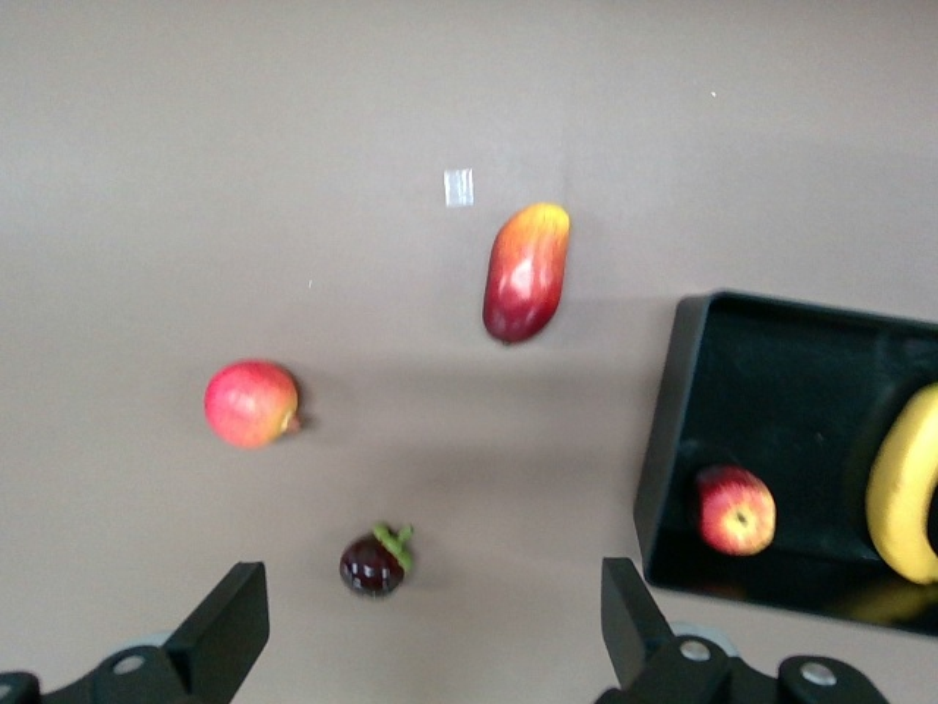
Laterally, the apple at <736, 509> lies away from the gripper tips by 0.232 metres right.
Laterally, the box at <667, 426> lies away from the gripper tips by 0.167 metres right.
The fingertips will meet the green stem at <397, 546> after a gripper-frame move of 0.061 metres left, 0.146 metres down and 0.357 metres forward.
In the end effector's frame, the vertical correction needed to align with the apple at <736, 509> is 0.093 metres down.
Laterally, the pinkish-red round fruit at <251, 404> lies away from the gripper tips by 0.180 metres left.
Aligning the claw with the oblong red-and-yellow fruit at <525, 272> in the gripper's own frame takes 0.051 metres right and 0.105 metres up.
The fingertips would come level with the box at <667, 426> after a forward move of 0.295 metres.
